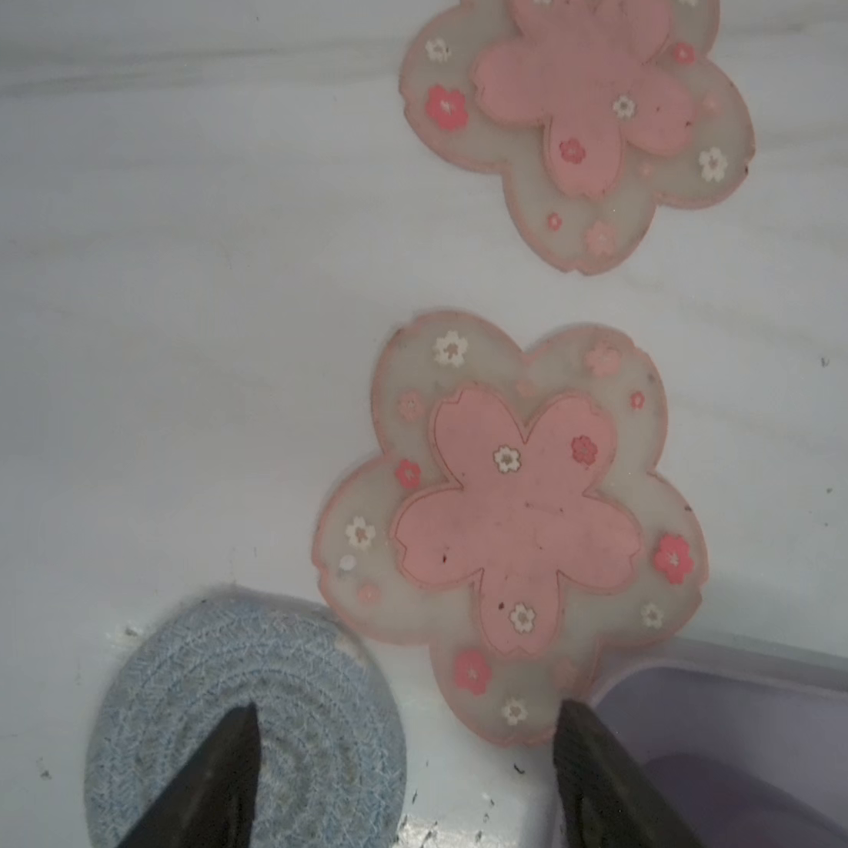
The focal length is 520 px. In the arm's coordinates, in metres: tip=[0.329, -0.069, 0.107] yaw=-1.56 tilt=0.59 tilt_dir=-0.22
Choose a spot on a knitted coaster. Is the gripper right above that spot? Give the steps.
Knitted coaster: pixel (323, 747)
Spot straight below the gripper: (371, 619)
Gap right in the picture ≈ -0.016 m
Gap up in the picture ≈ -0.041 m
Picture right, in the arm's axes = (cos(yaw), sin(yaw)) = (cos(-1.56), sin(-1.56)) = (0.011, -1.000)
Picture up, in the arm's axes = (-sin(yaw), cos(yaw)) = (1.000, 0.011)
Move = gap right × picture right + gap up × picture up = -0.016 × (0.011, -1.000) + (-0.041) × (1.000, 0.011) = (-0.041, 0.016) m
Goal = tip + move = (0.329, -0.069) + (-0.041, 0.016) = (0.288, -0.053) m
Distance to move = √((-0.041)² + 0.016²) = 0.044 m
Lined up (within 0.02 m)? 0.044 ≥ 0.02, so no
